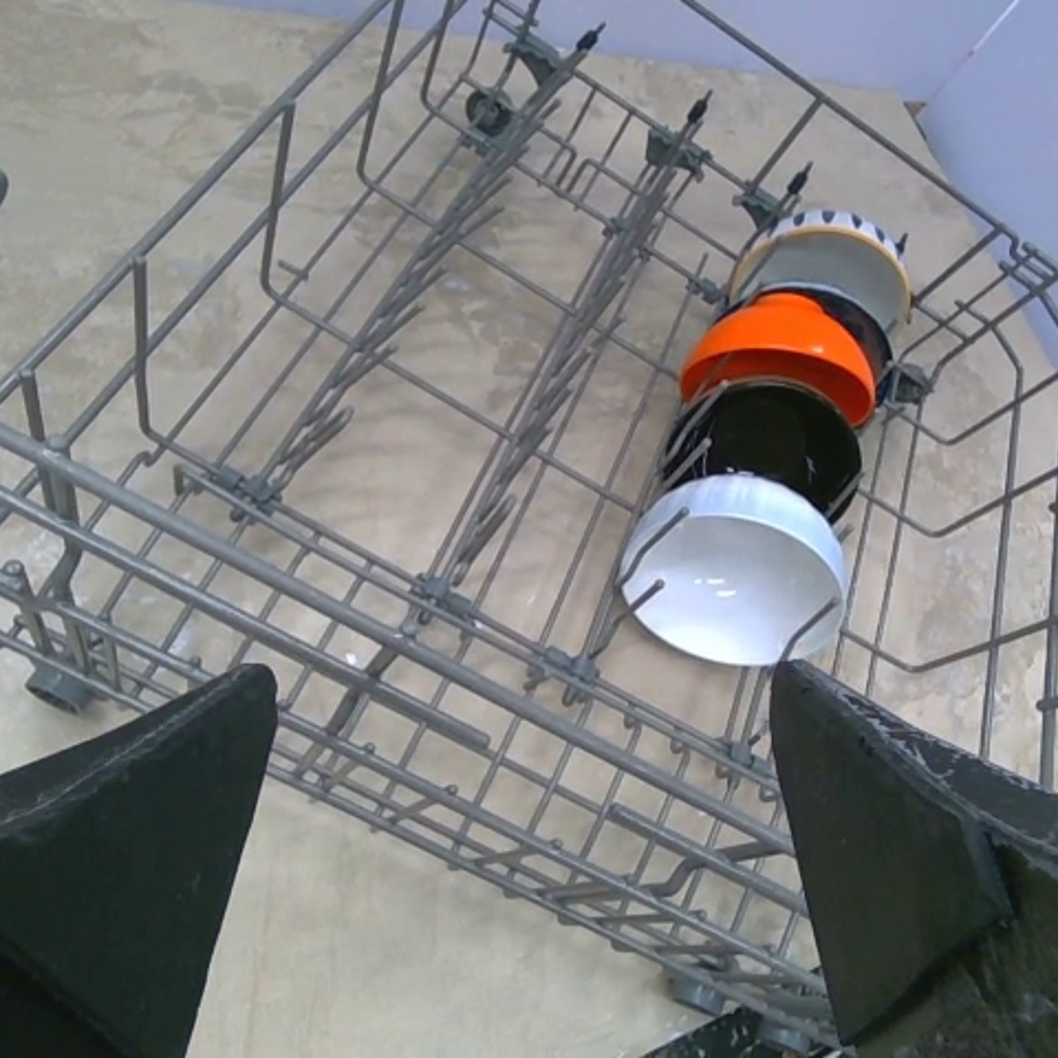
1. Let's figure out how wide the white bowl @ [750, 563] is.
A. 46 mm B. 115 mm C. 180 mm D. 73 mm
B. 115 mm
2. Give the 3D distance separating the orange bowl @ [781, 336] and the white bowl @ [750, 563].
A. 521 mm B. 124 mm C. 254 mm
B. 124 mm
